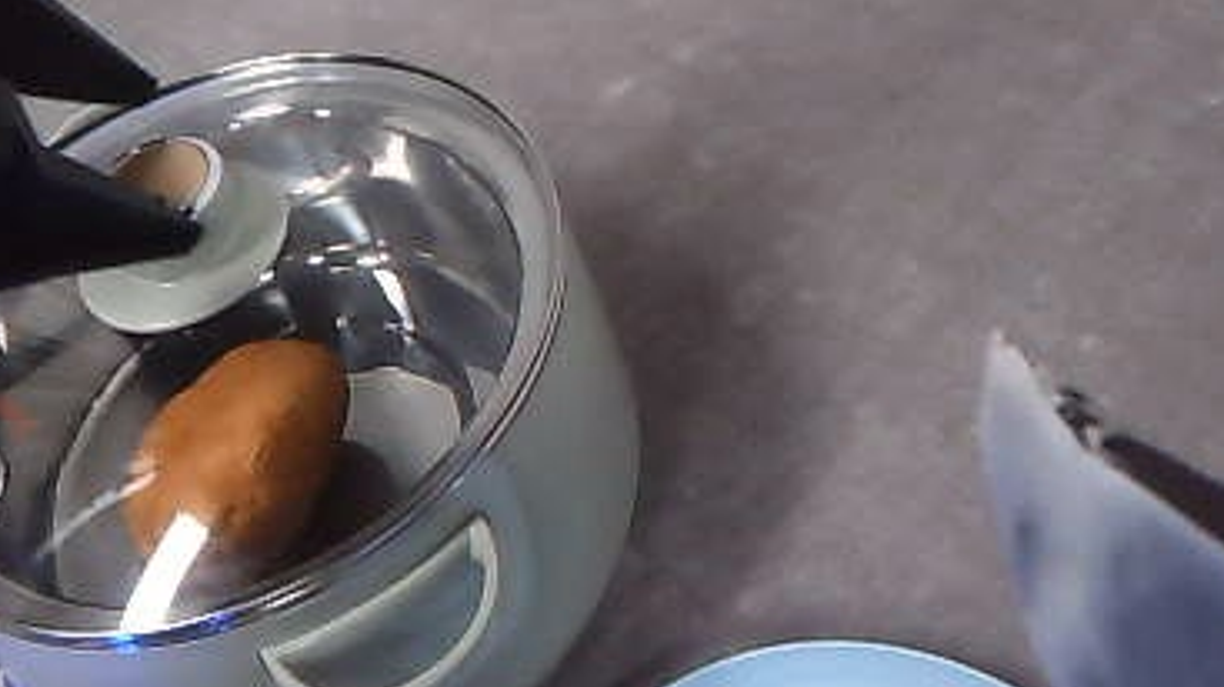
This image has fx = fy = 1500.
- the potato depth: 49.3 centimetres
- the lid range from camera: 58.0 centimetres
- grip width for the potato: 6.4 centimetres
- depth of the steamer: 43.5 centimetres
